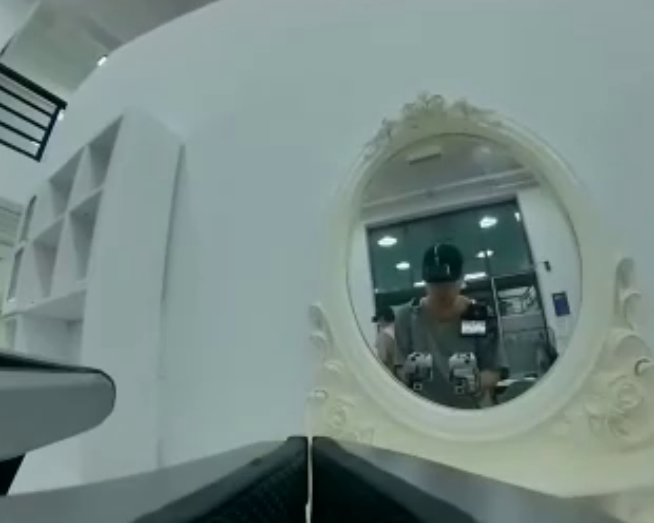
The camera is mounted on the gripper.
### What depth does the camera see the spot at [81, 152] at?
105.1 cm

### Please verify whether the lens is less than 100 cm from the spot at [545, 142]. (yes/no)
yes

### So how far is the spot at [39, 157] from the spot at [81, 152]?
217.0 cm

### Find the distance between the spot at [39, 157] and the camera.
227.9 cm

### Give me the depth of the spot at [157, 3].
348.9 cm

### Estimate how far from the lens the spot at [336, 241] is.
70.0 cm

